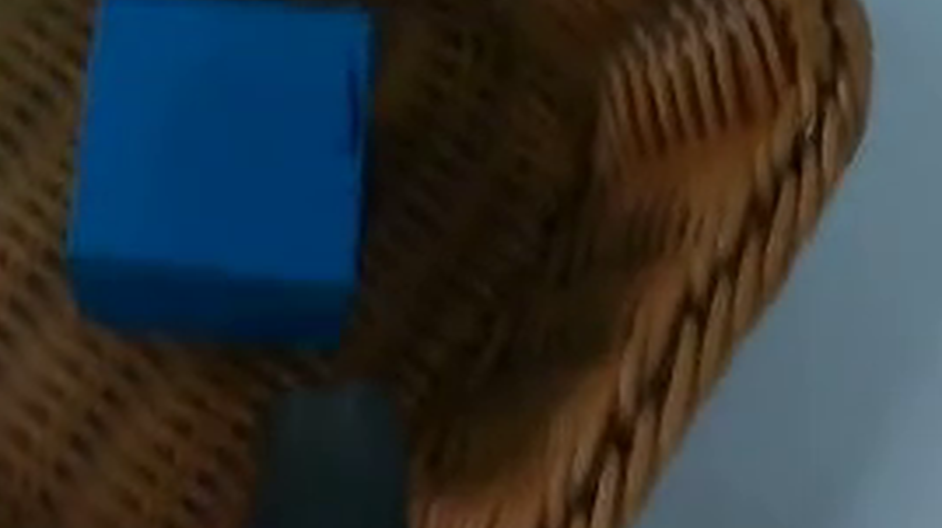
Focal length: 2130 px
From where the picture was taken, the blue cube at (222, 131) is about thirty-six centimetres away.
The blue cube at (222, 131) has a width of five centimetres.
